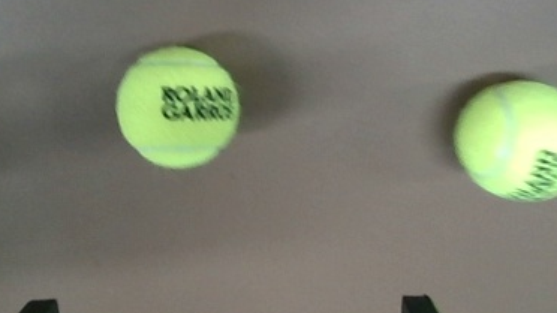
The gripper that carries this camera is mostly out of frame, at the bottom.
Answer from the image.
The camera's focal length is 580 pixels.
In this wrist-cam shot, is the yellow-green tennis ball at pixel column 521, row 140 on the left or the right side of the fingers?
right
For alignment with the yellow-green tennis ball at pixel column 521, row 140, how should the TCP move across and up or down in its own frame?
Right: 144 mm, then up: 22 mm.
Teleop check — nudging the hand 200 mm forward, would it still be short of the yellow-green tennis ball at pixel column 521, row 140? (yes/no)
No.
